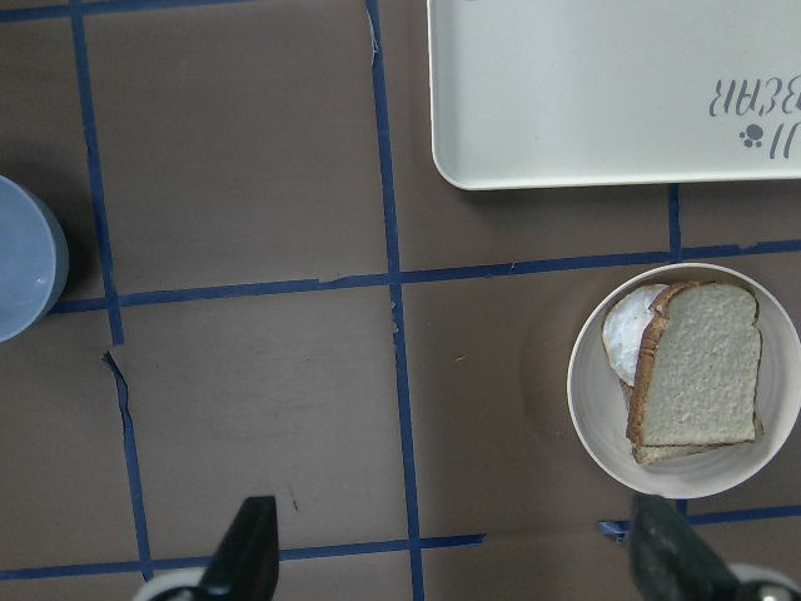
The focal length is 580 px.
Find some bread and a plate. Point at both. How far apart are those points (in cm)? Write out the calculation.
Bread: pixel (698, 357), depth ≈ 46.5 cm
Plate: pixel (705, 475), depth ≈ 50.2 cm
Difference across the image ≈ 10.8 cm
Depth difference = 50.2 − 46.5 = 3.7 cm
Straight-line distance = √(difference across the image² + depth difference²) = √(10.8² + 3.7²) = 11.4 cm
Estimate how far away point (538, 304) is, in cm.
49.8
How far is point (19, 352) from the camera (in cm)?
49.5
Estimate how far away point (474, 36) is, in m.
0.473
